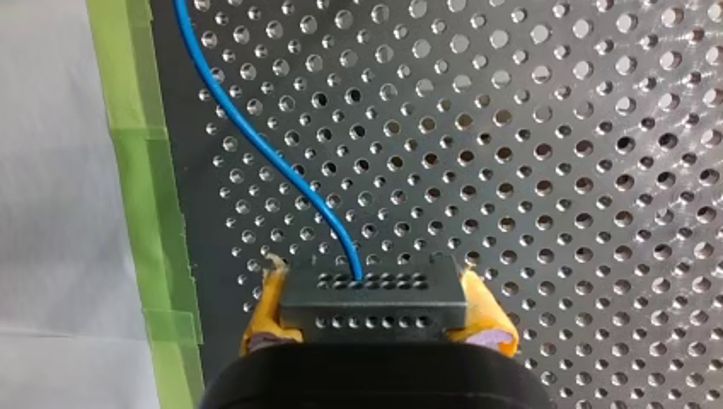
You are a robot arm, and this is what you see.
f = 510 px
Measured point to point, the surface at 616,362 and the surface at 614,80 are 16.2 centimetres apart.
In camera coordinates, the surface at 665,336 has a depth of 29.3 centimetres.
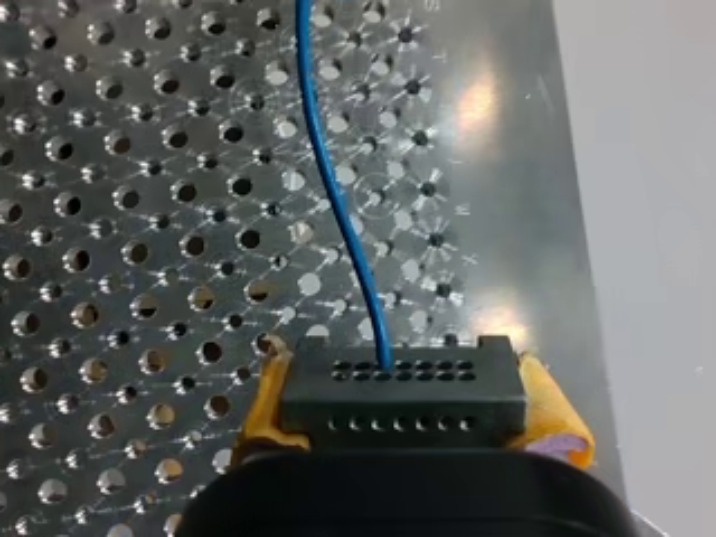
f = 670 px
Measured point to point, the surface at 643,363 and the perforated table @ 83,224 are 22.3 centimetres apart.
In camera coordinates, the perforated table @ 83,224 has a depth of 24.6 centimetres.
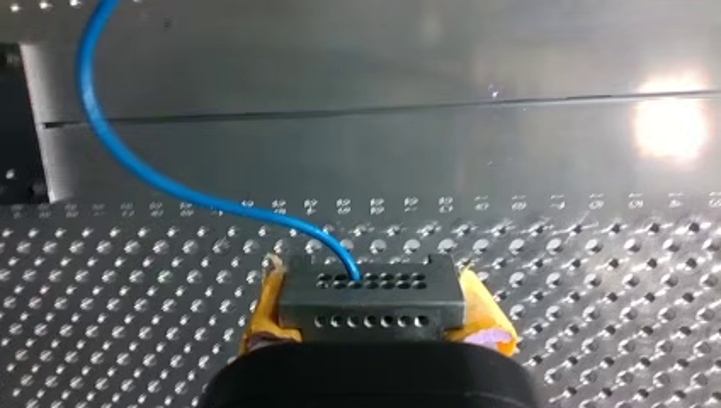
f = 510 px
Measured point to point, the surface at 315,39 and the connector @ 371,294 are 20.4 centimetres apart.
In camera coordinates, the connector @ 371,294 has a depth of 11.8 centimetres.
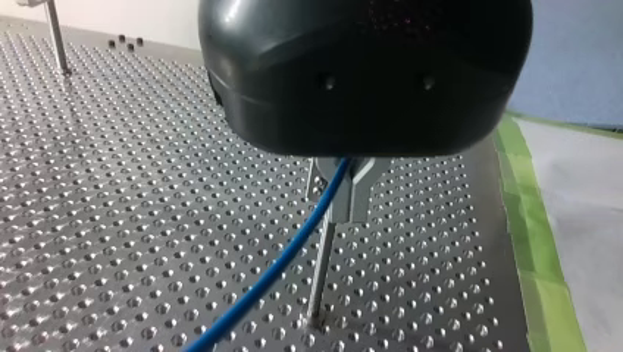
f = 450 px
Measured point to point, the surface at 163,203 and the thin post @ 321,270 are 17.9 centimetres apart.
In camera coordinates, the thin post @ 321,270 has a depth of 28.3 centimetres.
